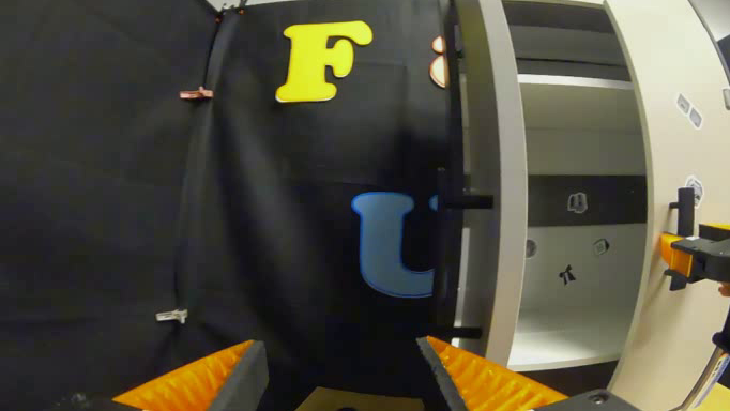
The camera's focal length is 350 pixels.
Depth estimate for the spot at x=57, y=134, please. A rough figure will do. 44 cm.
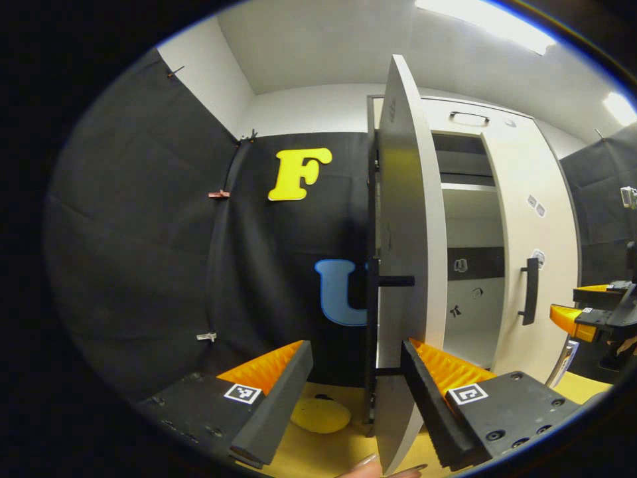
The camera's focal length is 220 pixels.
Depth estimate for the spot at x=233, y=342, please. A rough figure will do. 80 cm.
